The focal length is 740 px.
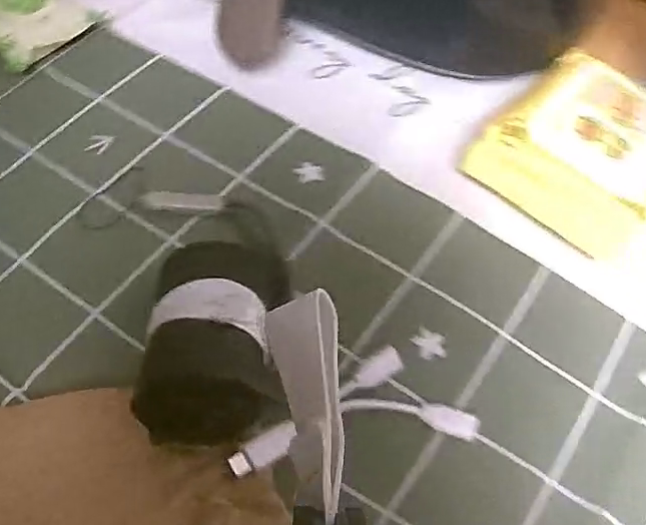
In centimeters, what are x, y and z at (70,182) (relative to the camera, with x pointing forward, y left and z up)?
(34.7, 12.1, 4.0)

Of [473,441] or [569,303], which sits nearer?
[473,441]

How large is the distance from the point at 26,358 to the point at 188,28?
0.23 m

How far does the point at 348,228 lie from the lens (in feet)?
1.13

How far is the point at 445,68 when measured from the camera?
40.9cm

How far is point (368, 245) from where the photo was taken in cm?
34.0

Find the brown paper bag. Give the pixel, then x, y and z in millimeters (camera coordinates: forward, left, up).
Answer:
(58,502), at (236, 91, -80)

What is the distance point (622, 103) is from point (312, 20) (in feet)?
0.59

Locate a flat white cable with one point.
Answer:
(313, 382)

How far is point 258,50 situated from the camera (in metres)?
0.37

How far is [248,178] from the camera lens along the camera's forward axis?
14.11 inches

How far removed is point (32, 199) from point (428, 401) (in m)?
0.20

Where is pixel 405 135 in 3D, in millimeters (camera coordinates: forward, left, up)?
(389, -43, 67)

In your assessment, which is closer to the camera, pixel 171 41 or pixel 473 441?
pixel 473 441

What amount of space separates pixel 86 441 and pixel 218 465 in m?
0.05

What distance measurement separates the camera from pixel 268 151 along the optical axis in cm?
37.1

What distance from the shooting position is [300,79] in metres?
0.41

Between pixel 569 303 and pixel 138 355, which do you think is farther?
pixel 569 303

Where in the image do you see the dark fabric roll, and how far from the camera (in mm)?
(213,352), 245 mm

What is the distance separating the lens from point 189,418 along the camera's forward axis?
24.2 centimetres
